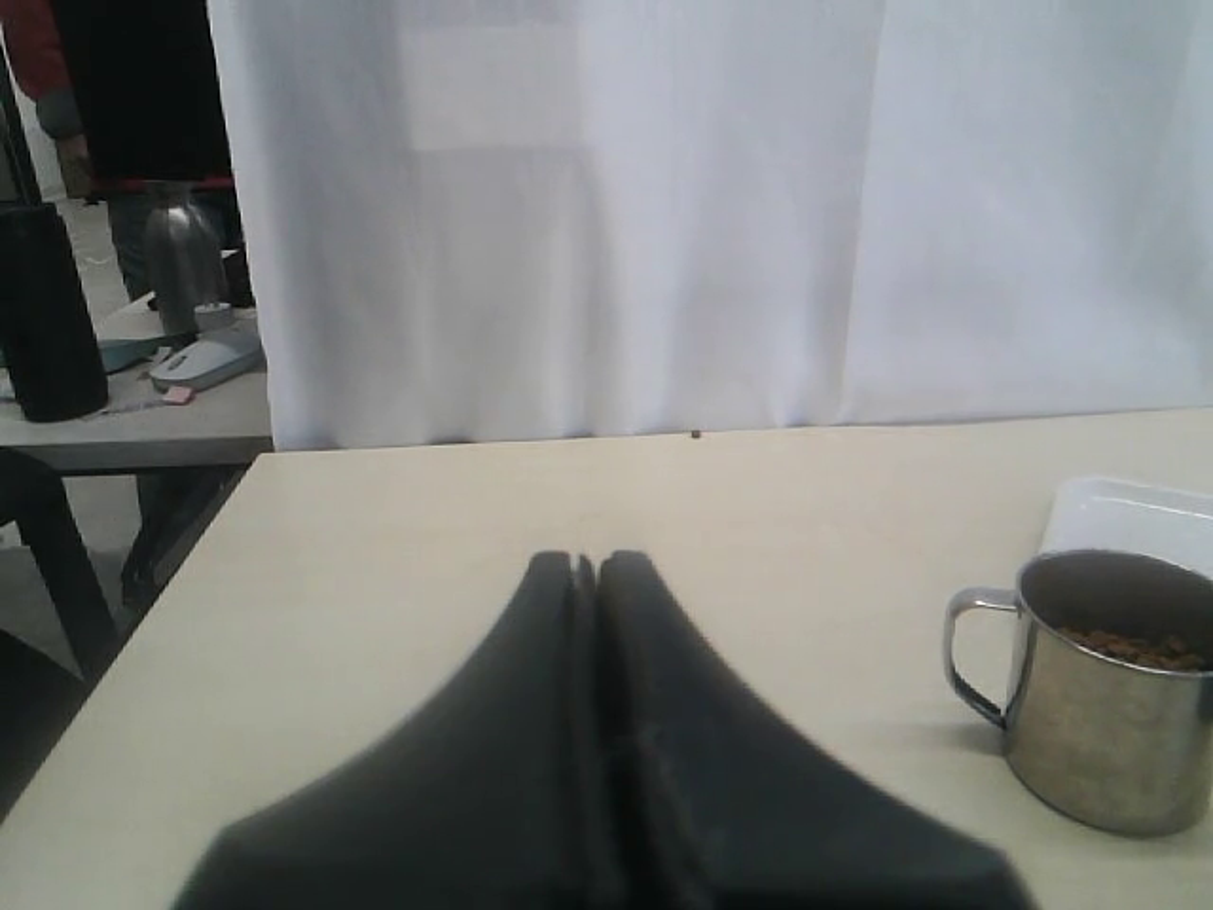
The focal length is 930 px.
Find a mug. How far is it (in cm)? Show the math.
Position in the image: (1105, 734)
Endpoints: (1078, 550), (1078, 819)
Span in pixels = 819 − 550 = 269 px
Physical span ≈ 10.0 cm
Depth = focal length × physical span / span in pixels = 930 × 10.0 / 269 = 34.6 cm
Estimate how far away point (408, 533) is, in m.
0.567
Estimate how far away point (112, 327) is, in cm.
98.8
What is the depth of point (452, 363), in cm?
65.7
